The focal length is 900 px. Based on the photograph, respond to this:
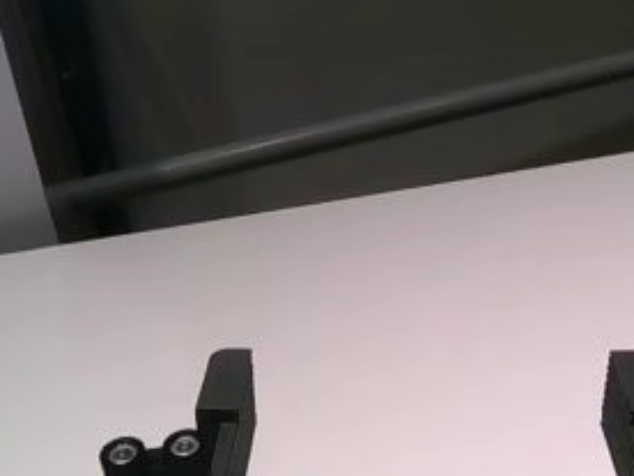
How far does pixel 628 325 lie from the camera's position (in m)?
0.353

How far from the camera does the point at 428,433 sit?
0.318m

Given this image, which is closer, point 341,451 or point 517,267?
point 341,451

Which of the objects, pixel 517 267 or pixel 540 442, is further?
pixel 517 267

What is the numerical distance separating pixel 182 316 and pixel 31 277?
10.8cm

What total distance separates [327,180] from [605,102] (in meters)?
0.290

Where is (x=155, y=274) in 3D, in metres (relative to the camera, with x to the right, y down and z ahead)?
(-0.080, 0.017, 0.462)

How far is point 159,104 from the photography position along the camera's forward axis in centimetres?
73.3

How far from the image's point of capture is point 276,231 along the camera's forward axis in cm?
48.6

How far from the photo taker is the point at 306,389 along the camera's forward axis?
0.353 metres

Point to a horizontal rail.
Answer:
(573, 79)

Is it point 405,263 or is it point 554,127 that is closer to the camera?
point 405,263

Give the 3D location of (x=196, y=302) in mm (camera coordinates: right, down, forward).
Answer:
(-55, 29, 430)

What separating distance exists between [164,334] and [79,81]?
0.364 metres

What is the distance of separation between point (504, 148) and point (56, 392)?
1.865ft

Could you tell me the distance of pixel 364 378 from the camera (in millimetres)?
354

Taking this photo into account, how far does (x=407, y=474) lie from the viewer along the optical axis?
0.301 metres

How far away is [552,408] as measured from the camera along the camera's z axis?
0.317 m
